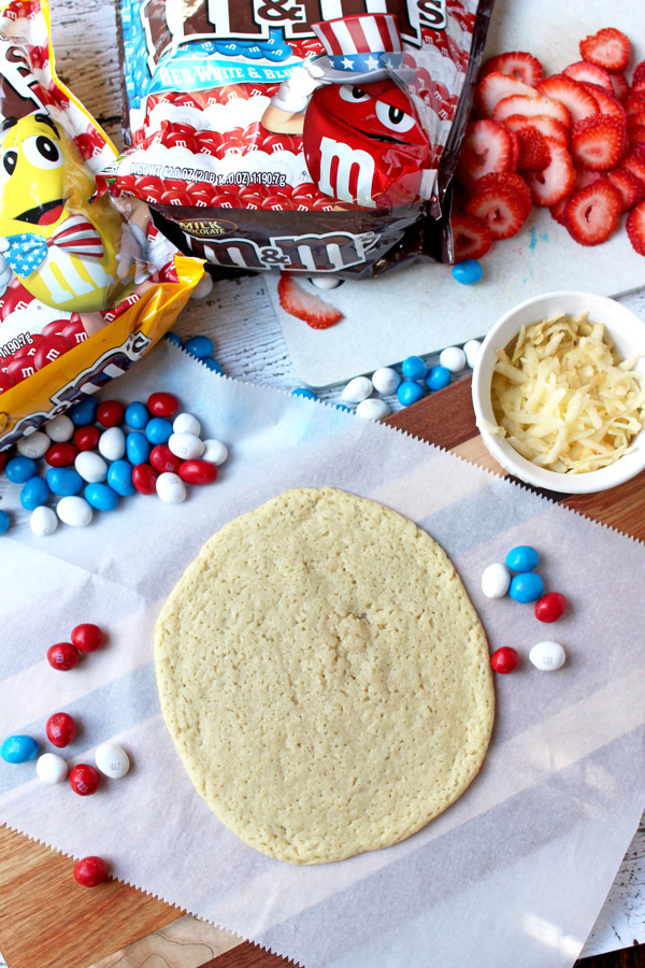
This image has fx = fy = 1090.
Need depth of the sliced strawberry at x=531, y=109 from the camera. The sliced strawberry at x=531, y=109 sits about 55.4 cm away.
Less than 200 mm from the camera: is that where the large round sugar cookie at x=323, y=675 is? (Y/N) N
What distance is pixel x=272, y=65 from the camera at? About 49.0 cm from the camera.
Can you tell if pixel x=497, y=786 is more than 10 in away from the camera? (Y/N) Y
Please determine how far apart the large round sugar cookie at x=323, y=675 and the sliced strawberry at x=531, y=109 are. About 30.3 cm.
